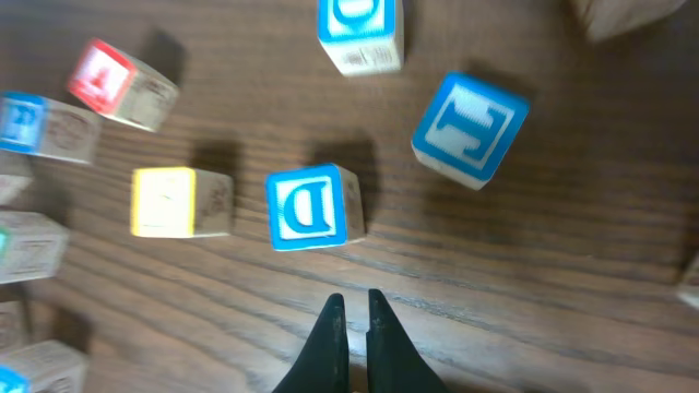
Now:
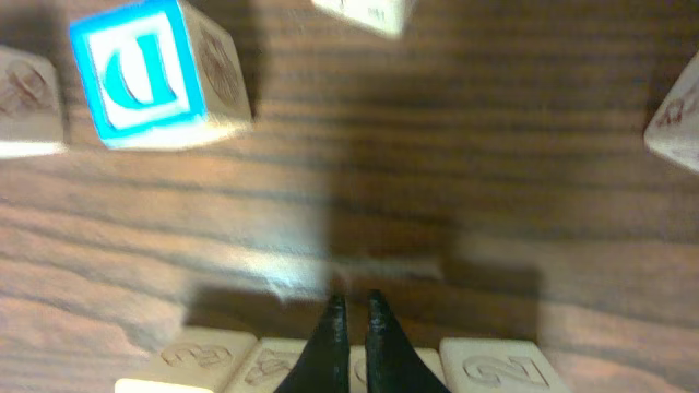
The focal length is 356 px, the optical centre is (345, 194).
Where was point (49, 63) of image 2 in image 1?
[232, 180]
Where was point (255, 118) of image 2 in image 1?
[366, 234]
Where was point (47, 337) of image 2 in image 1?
[188, 372]
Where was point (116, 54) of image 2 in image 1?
[293, 196]
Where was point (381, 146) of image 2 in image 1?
[459, 267]
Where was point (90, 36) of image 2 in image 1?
[278, 183]
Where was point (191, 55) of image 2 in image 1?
[342, 203]
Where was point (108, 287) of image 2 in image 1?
[240, 342]
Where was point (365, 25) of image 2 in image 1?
[454, 179]
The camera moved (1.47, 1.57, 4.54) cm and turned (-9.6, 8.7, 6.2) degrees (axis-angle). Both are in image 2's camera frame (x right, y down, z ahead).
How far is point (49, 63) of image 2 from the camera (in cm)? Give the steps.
In image 1: (232, 180)
Lens distortion: small
Corrected for the turn = (232, 180) rotated by (9.6, -8.7, -6.2) degrees = (162, 133)
Parallax in x = 162 − 49 = 113 px
Pixels from centre = 162 − 345 = -183 px
Depth = (focal length × move right − pixels from centre × move ahead) / parallax = (356 × 1.47 − (-183) × 4.54) / 113 = (523.32 − (-830.82)) / 113 = 1354.14 / 113 = 12.0 cm
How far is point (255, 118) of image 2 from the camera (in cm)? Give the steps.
In image 1: (366, 234)
Lens distortion: small
Corrected for the turn = (366, 234) rotated by (9.6, -8.7, -6.2) degrees = (313, 175)
Parallax in x = 313 − 255 = 58 px
Pixels from centre = 313 − 345 = -32 px
Depth = (focal length × move right − pixels from centre × move ahead) / parallax = (356 × 1.47 − (-32) × 4.54) / 58 = (523.32 − (-145.28)) / 58 = 668.6 / 58 = 11.5 cm
